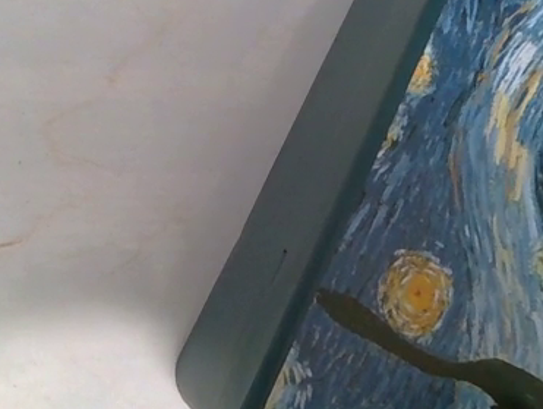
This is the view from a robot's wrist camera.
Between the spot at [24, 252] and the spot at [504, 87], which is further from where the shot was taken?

the spot at [24, 252]

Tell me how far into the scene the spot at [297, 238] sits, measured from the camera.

~92 millimeters

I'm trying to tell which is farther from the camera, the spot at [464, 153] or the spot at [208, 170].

the spot at [208, 170]

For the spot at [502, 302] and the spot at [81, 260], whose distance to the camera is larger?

the spot at [81, 260]

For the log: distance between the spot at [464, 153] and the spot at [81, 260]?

~97 millimeters

